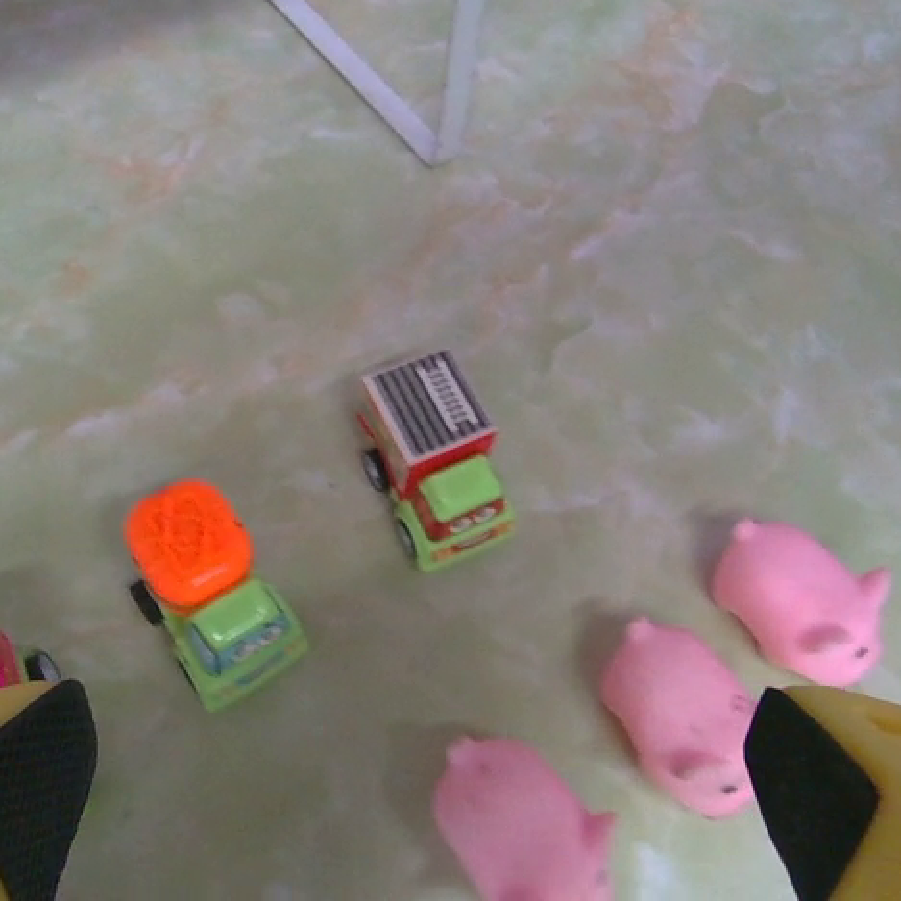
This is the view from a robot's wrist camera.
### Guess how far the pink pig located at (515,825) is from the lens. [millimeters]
164 mm.

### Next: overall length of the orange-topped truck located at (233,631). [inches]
2.2 in.

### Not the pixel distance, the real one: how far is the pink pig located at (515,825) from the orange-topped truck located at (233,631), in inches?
3.0 in.

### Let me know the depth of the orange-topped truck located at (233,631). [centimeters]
17.4 cm.

